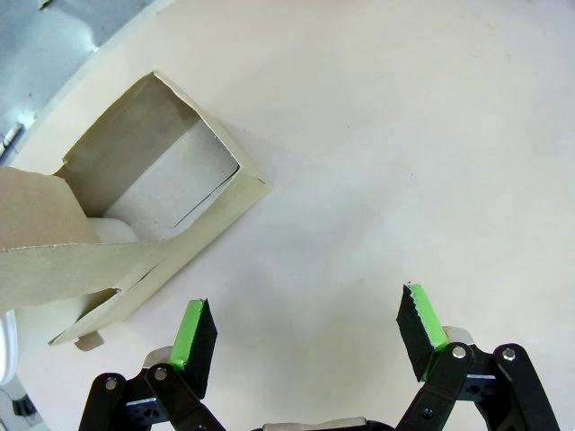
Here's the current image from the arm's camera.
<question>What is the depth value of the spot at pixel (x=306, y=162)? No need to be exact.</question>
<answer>I'd estimate 242 millimeters.</answer>
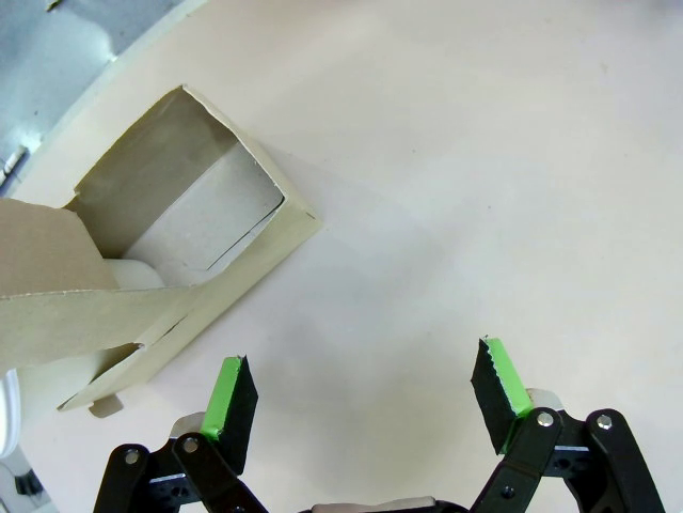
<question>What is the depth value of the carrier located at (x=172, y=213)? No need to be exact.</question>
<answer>I'd estimate 262 millimeters.</answer>
